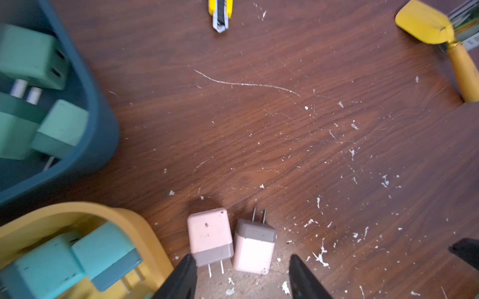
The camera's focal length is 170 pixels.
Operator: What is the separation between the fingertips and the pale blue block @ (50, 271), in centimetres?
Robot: 15.8
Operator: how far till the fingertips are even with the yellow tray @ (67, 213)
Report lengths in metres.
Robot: 0.023
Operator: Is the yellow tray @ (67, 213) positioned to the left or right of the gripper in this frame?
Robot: left
